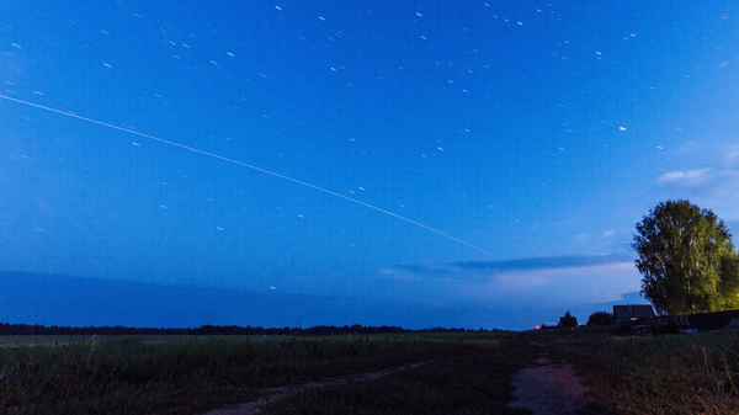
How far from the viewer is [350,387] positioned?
1087 cm

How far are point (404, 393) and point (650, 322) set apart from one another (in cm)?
4843

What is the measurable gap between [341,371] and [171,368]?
6763 mm

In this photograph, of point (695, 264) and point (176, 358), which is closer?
point (176, 358)

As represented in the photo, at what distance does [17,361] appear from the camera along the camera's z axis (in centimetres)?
1082

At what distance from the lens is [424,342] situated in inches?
1244

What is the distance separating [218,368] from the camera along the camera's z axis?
13953mm

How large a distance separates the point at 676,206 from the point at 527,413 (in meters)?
55.8

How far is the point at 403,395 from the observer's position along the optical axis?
10.2 meters

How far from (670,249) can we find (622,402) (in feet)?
171

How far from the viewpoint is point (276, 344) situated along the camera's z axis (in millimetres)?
20875

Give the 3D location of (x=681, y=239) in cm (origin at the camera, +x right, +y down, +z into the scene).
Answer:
(4037, 414, 4888)

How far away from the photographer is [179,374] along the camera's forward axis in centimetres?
1323

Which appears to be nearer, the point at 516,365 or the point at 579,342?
the point at 516,365

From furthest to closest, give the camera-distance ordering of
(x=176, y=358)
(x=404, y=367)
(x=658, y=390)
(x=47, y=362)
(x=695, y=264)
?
(x=695, y=264), (x=404, y=367), (x=176, y=358), (x=47, y=362), (x=658, y=390)

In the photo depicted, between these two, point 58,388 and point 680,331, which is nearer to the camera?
point 58,388

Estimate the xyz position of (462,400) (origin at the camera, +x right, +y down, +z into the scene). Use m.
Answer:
(2.49, 5.18, 10.12)

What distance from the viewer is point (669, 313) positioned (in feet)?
162

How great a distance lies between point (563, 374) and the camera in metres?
15.7

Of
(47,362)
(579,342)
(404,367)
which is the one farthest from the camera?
(579,342)

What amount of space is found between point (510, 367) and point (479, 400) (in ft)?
31.6

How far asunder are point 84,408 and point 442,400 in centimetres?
835

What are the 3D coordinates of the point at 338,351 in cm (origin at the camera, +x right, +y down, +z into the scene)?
(-188, 861, 2259)
